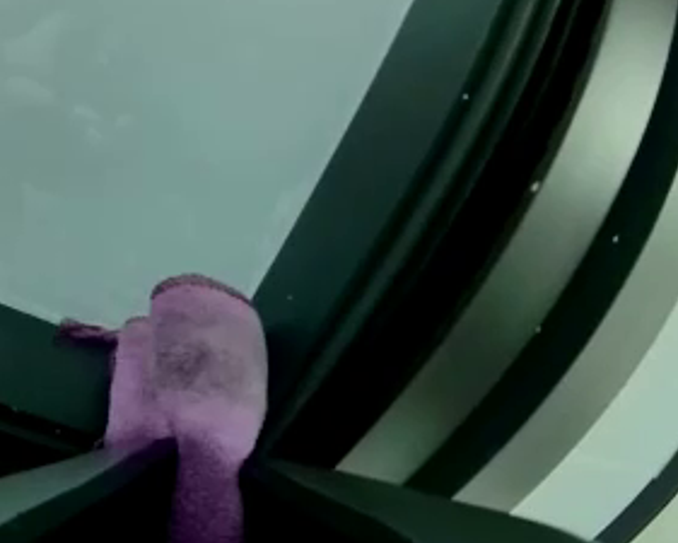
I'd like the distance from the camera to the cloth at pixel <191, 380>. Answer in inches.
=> Roughly 4.0 inches.
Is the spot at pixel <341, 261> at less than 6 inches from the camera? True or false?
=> True.
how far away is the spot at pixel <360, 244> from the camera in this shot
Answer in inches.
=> Roughly 4.3 inches.
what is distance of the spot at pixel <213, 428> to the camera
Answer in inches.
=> Roughly 3.8 inches.
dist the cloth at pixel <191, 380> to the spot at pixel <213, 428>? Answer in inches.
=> Roughly 0.7 inches.
